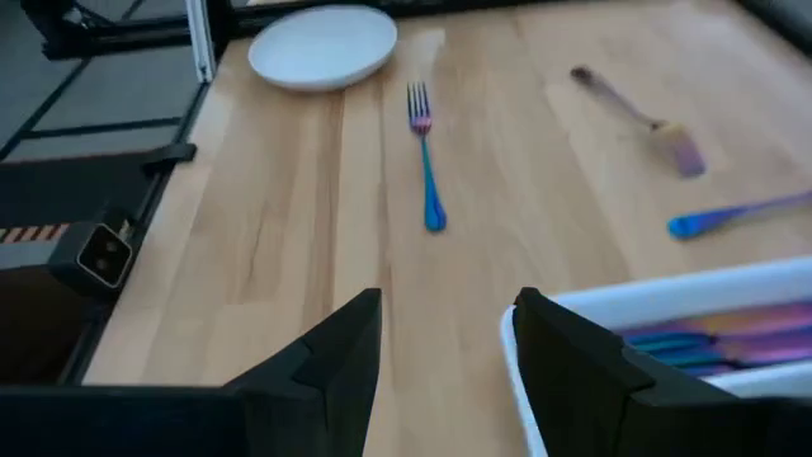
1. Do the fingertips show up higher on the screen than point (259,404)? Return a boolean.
true
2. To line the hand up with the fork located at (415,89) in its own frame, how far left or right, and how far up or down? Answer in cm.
left by 0.4 cm; up by 4.2 cm
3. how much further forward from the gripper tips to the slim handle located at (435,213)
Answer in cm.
25.3 cm
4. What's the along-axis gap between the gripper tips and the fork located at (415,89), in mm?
428 mm
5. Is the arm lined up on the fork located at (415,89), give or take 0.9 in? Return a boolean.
false
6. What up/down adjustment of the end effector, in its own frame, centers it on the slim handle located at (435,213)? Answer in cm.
down by 5.9 cm
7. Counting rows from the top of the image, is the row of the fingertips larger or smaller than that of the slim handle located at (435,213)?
larger
